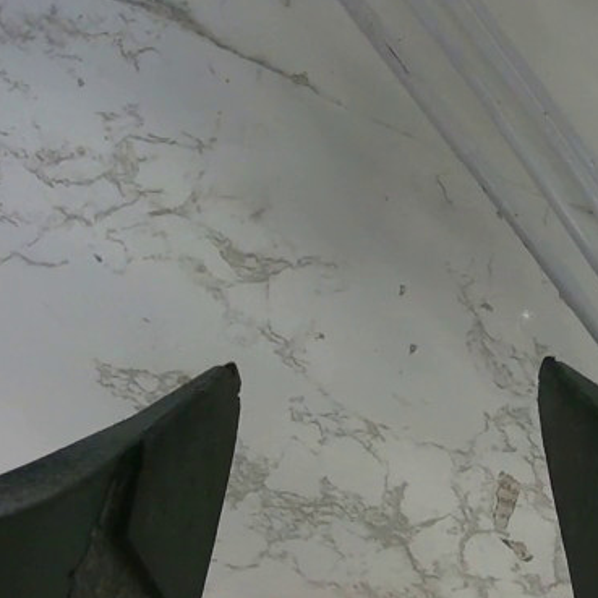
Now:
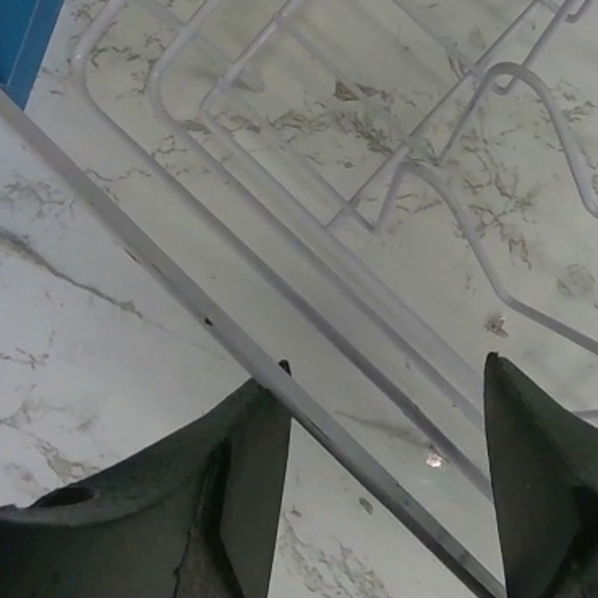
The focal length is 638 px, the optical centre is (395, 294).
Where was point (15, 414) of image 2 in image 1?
[184, 203]
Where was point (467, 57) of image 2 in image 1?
out of view
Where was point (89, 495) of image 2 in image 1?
on the gripper
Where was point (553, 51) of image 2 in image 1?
out of view
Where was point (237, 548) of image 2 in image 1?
on the gripper
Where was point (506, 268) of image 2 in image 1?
out of view
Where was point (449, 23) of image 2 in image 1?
out of view
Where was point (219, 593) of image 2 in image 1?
on the gripper
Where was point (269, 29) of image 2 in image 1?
out of view
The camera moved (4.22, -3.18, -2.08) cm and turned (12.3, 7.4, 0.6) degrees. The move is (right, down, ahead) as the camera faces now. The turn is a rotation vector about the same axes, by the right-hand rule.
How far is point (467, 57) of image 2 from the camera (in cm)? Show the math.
Match in image 1: out of view, so can't triangulate
Depth by eye ~ 22.7 cm
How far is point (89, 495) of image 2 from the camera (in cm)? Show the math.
Match in image 1: it moves with the camera, so can't triangulate
Depth by eye ~ 7.3 cm
